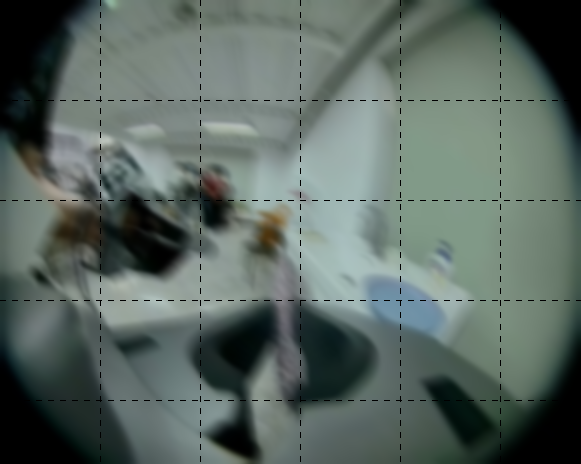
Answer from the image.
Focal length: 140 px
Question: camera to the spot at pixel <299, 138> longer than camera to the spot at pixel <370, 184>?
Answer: Yes

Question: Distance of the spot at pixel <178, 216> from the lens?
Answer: The camera is separated from the spot at pixel <178, 216> by 109.8 inches.

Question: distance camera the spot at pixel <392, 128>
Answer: The spot at pixel <392, 128> lies at roughly 29.7 inches from the camera.

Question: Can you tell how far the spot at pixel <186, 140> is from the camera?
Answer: The estimated depth of the spot at pixel <186, 140> from the camera is 130.2 inches.

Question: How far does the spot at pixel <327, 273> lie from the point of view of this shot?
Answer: In camera coordinates, the spot at pixel <327, 273> has a depth of 16.9 inches.

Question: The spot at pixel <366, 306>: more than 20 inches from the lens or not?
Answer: No

